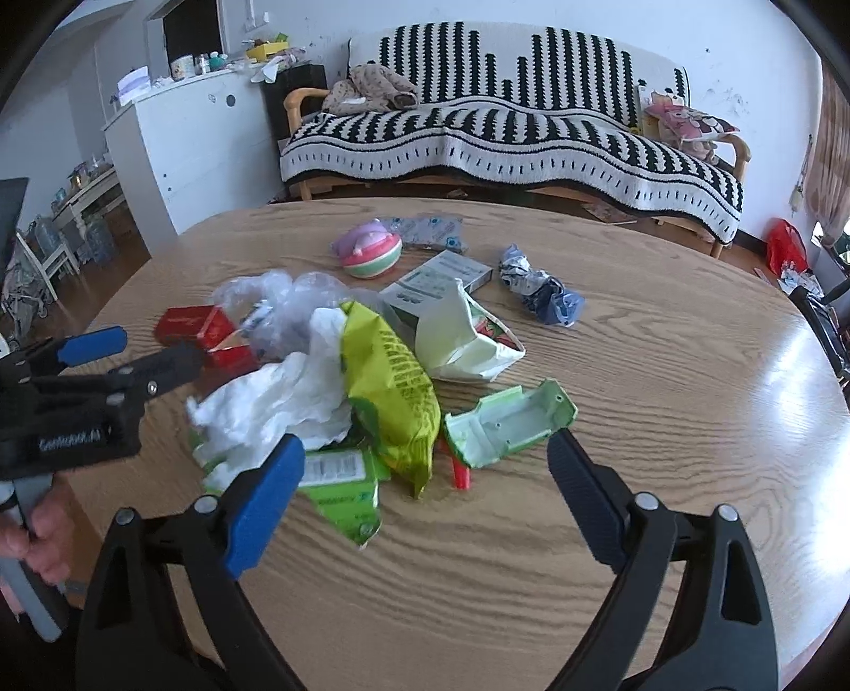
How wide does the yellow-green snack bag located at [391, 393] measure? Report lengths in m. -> 0.036 m
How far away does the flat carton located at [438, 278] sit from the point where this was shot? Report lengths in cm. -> 27.8 cm
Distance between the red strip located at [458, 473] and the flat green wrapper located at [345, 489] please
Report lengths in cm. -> 6.2 cm
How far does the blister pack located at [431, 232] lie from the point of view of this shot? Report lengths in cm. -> 31.9 cm
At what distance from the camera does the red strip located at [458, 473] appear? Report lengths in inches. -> 6.7 in
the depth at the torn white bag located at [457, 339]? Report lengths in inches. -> 6.8 in
